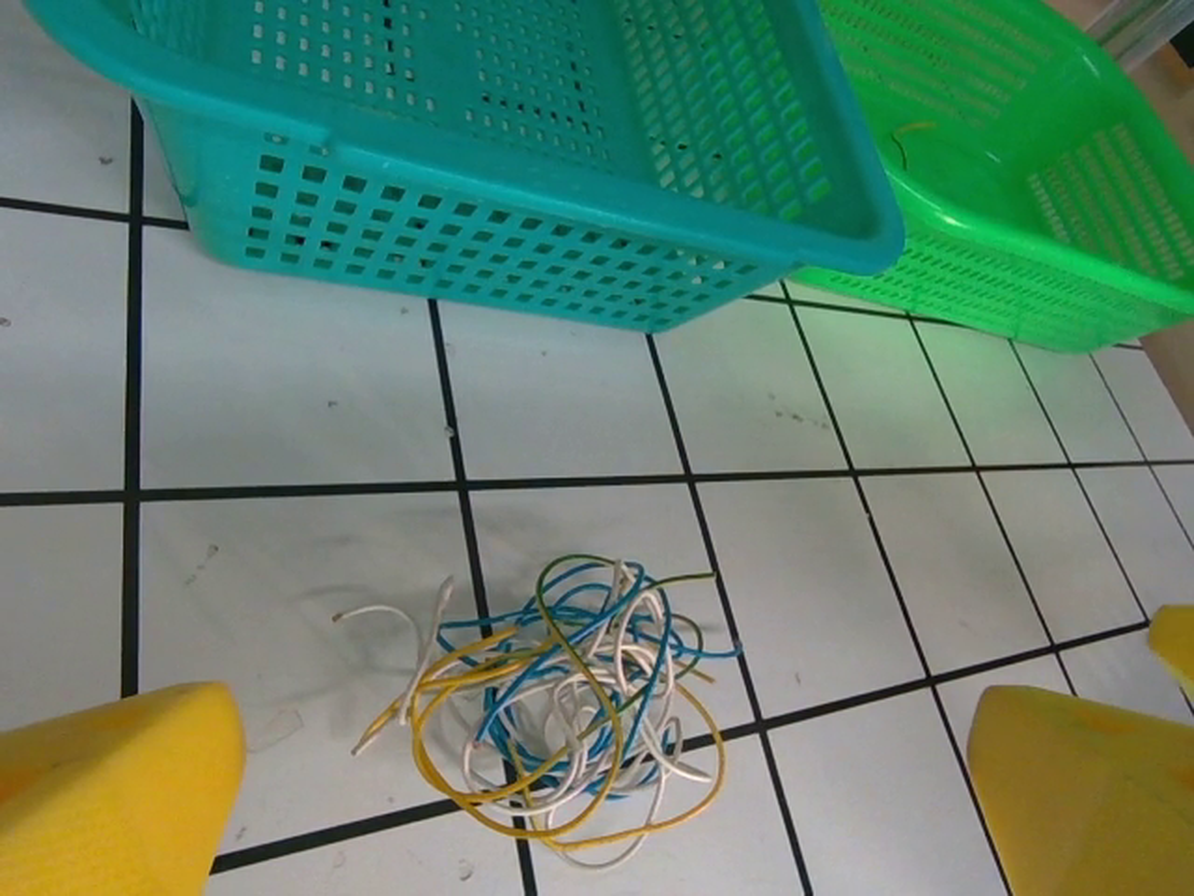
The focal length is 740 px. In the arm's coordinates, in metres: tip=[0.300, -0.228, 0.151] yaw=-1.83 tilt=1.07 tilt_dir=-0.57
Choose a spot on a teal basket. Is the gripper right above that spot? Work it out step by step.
Teal basket: at (627, 140)
Going straight down, the gripper lands at: (357, 804)
Error right in the picture ≈ 0.083 m
Error up in the picture ≈ 0.309 m
Picture right, in the arm's axes = (cos(yaw), sin(yaw)) = (cos(-1.83), sin(-1.83)) = (-0.256, -0.967)
Picture up, in the arm's axes = (-sin(yaw), cos(yaw)) = (0.967, -0.256)
Move = error right × picture right + error up × picture up = 0.083 × (-0.256, -0.967) + 0.309 × (0.967, -0.256) = (0.278, -0.159) m
Target = tip + move = (0.300, -0.228) + (0.278, -0.159) = (0.578, -0.387) m
Length of the move = √(0.278² + (-0.159)²) = 0.320 m
Lined up (within 0.02 m)? 0.320 ≥ 0.02, so no
